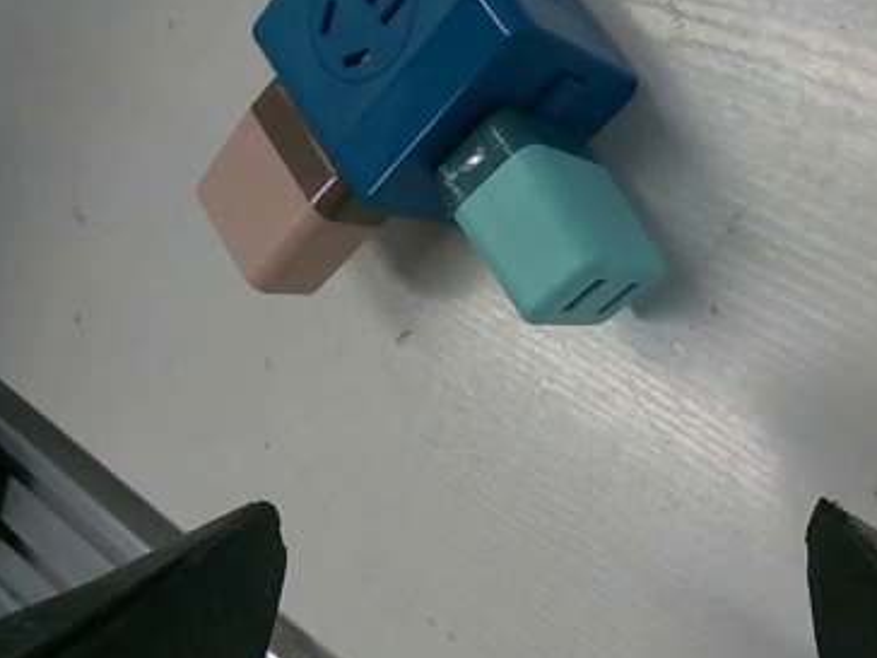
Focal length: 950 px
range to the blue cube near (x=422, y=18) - 20.7 cm
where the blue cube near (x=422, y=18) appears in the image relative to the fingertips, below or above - Above
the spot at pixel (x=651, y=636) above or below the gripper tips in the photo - Below
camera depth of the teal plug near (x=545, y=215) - 20.7 cm
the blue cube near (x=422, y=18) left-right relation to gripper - Left
